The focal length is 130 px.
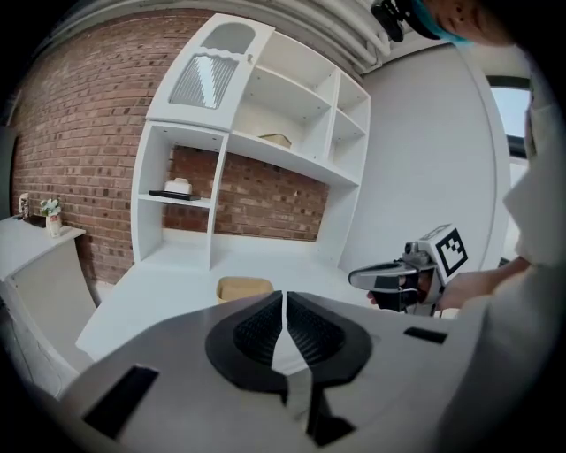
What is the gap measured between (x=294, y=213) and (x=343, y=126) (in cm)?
65.1

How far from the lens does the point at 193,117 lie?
1.012ft

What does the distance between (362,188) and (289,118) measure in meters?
0.796

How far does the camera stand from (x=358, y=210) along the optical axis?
1.040 meters

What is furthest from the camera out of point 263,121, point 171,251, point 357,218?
point 357,218

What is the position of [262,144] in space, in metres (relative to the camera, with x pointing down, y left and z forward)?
(-0.304, 0.079, 0.461)

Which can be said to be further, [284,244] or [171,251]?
[284,244]

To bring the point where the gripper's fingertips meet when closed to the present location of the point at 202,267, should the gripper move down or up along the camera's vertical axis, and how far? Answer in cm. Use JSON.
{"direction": "down", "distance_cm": 11.9}

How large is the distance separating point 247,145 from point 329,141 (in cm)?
37.8

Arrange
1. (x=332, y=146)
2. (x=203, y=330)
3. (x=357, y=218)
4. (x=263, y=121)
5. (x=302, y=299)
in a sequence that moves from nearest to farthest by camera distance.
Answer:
(x=203, y=330)
(x=302, y=299)
(x=263, y=121)
(x=332, y=146)
(x=357, y=218)

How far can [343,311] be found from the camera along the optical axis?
6.3 cm

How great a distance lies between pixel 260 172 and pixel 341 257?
970 millimetres

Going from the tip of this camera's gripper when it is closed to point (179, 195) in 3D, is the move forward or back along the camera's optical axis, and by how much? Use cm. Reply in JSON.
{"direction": "forward", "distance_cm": 25.4}

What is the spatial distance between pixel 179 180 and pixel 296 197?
0.704 m

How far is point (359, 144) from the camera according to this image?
27.14 inches

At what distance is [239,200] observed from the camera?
761 millimetres

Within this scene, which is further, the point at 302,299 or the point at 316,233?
the point at 316,233

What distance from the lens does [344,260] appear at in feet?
3.583

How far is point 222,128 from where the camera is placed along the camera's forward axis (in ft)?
1.191

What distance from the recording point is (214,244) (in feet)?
2.199

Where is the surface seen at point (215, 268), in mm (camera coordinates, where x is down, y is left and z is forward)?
(182, 279, 501)

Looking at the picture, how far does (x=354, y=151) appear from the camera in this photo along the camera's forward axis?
2.381ft

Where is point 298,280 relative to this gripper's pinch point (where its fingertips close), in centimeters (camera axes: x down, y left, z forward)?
(19.8, -6.0, 45.3)

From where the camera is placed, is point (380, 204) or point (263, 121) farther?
point (380, 204)

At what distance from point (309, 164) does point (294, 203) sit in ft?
1.250

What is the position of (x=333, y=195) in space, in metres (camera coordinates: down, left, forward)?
(-0.198, -0.353, 0.883)

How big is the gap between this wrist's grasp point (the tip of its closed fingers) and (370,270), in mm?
163
